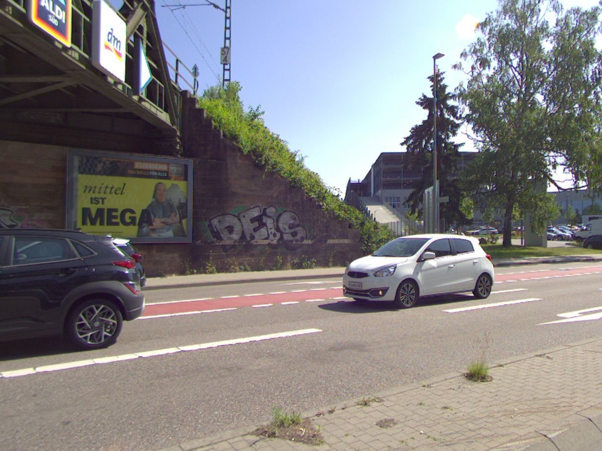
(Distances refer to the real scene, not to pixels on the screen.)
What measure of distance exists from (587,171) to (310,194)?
20484mm

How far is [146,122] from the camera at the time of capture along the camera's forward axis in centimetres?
1705

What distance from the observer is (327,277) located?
51.9 ft

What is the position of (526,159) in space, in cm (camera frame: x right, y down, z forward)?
(1550, -434, 3085)

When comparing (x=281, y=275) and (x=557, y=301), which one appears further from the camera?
(x=281, y=275)

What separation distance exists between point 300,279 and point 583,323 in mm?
8942

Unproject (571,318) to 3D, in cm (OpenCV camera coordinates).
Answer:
(439, 146, 728)

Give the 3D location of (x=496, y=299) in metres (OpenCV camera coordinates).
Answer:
(4.13, 1.51, 9.53)

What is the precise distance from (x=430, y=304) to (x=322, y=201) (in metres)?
10.7

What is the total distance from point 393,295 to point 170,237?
9.27m

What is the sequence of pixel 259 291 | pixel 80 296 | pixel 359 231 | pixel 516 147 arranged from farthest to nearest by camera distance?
pixel 516 147 → pixel 359 231 → pixel 259 291 → pixel 80 296

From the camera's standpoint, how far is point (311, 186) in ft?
64.3

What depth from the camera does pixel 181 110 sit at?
1736 cm

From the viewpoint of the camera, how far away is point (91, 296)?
6.23 m

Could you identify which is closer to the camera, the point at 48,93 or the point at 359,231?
the point at 48,93

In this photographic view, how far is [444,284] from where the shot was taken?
988cm

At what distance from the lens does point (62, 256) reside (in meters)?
6.16

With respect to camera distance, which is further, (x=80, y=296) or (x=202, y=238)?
(x=202, y=238)

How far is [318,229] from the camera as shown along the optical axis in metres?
19.5

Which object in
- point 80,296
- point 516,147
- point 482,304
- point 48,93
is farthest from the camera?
point 516,147

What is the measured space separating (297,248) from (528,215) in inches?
1011

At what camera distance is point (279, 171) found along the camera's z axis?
61.0ft

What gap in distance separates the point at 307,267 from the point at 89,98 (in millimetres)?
9326
